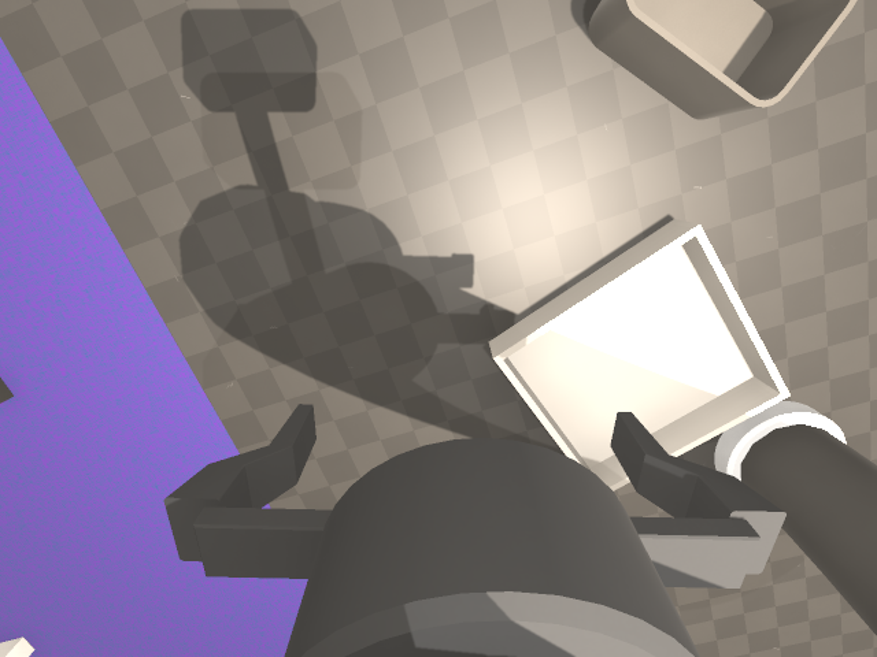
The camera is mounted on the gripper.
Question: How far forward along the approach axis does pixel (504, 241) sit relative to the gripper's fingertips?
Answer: 18.4 cm

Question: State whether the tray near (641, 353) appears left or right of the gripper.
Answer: right

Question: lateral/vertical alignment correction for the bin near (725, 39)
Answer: right: 16.1 cm, up: 14.6 cm

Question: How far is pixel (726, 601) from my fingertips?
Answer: 44.2 cm

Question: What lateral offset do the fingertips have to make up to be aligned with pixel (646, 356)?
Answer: right: 14.7 cm

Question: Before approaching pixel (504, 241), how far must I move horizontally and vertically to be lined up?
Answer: right: 3.7 cm, up: 2.5 cm

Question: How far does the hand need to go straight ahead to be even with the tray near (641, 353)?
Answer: 17.6 cm

